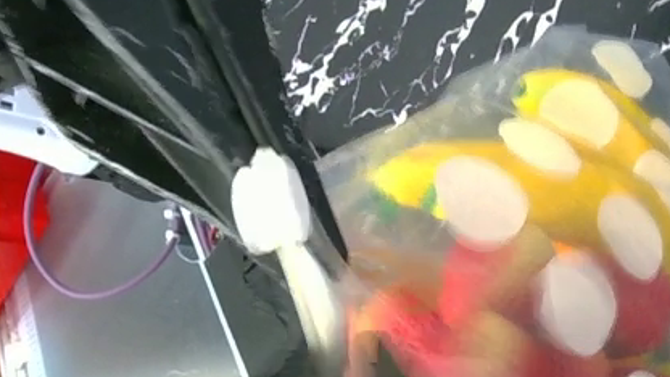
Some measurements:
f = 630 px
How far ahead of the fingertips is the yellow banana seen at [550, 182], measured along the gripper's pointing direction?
6.9 cm
